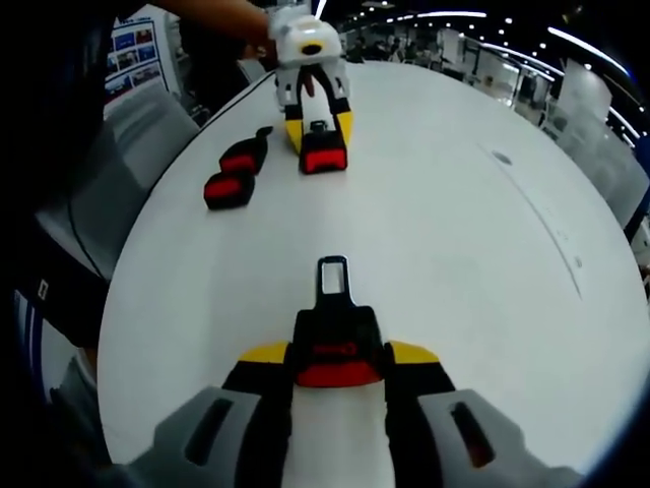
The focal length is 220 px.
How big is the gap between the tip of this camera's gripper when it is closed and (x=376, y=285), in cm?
5.2

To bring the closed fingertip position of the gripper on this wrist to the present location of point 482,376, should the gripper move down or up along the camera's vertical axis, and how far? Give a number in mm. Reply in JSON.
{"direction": "down", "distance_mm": 29}

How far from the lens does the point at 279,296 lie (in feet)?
0.493

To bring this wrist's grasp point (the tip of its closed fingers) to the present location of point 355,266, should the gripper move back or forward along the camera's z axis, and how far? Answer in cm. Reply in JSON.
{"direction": "forward", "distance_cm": 3.5}

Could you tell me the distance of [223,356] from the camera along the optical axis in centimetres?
12.4

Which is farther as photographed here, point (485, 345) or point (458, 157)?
point (458, 157)

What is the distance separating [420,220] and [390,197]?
0.126ft

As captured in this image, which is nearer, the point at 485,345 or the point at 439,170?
the point at 485,345

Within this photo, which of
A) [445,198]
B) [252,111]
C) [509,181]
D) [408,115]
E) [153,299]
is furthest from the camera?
[252,111]

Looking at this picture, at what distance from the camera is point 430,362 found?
3.06 inches

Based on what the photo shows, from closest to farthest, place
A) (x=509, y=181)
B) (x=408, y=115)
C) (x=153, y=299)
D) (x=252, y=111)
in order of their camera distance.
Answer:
1. (x=153, y=299)
2. (x=509, y=181)
3. (x=408, y=115)
4. (x=252, y=111)

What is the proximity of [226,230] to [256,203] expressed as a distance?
0.136 feet

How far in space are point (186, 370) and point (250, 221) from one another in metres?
0.148

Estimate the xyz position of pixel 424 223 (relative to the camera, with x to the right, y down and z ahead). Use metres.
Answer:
(0.083, -0.023, 0.182)

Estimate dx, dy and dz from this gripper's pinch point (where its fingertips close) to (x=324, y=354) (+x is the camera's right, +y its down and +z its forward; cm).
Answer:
(-0.8, -0.8, -2.7)

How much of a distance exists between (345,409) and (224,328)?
101 mm

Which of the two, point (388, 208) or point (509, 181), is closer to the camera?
point (388, 208)

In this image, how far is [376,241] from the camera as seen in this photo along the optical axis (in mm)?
173

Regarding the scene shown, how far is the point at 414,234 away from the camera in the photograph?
17.6cm

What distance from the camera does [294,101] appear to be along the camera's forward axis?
0.715ft

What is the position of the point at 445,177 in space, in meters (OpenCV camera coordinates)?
(0.136, -0.085, 0.222)

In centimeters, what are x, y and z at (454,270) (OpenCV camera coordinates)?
(9.8, 1.8, 15.2)

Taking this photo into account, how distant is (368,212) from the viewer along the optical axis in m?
0.192

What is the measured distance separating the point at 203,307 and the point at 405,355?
15.0 centimetres

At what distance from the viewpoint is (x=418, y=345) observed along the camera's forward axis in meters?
0.123

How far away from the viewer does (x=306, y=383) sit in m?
0.095
